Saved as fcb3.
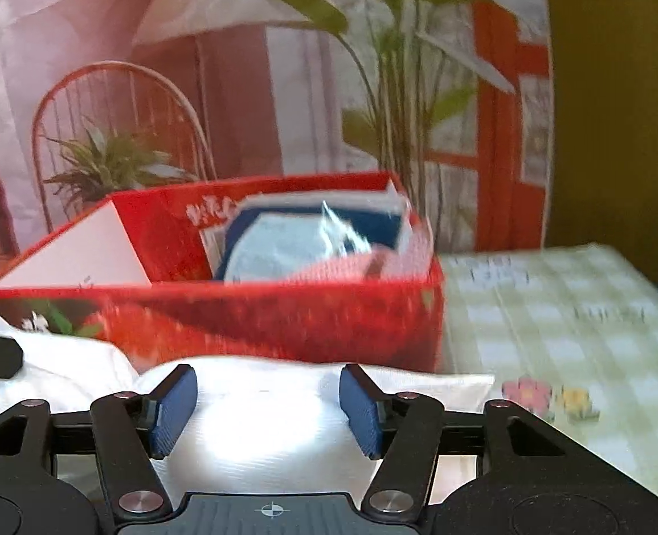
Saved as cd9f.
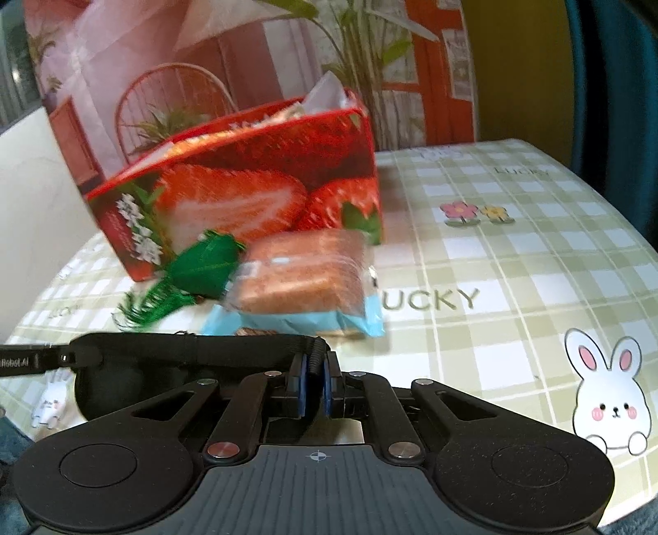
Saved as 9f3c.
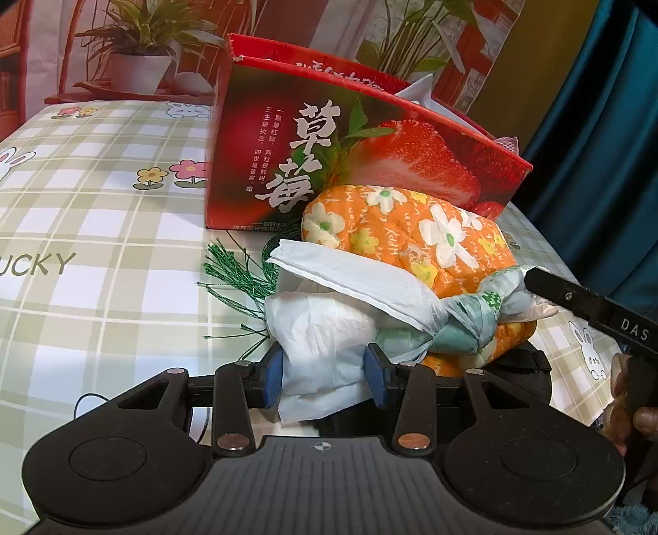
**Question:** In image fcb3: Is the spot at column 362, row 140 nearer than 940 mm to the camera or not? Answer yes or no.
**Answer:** Yes.

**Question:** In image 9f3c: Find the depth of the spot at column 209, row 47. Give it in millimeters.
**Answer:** The depth is 433 mm.

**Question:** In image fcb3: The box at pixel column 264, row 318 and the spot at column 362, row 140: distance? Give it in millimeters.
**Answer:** ~423 mm

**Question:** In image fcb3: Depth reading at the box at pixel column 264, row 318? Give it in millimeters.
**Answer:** It's roughly 209 mm from the lens.

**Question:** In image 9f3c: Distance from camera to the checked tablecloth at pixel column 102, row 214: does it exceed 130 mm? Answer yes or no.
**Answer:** Yes.

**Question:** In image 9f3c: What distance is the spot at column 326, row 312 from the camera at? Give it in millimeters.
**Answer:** I'd say 146 mm.

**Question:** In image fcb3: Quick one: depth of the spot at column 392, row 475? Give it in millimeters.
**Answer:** It's about 65 mm away.

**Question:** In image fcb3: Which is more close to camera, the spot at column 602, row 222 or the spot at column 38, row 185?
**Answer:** The spot at column 602, row 222 is closest.

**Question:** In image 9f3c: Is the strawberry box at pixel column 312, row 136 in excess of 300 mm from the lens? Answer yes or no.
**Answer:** No.

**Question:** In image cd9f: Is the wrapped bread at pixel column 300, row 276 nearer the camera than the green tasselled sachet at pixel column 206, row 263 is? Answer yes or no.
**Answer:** Yes.

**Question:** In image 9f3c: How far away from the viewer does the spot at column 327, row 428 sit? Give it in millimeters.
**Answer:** I'd estimate 141 mm.

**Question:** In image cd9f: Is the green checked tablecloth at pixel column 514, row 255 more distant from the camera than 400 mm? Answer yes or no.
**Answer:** No.

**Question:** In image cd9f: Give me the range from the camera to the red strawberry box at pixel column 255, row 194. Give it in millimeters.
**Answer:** The depth is 255 mm.

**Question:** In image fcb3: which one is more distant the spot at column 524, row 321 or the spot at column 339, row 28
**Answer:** Farther: the spot at column 339, row 28

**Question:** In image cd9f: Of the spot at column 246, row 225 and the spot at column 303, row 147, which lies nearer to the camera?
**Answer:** The spot at column 303, row 147, I think.

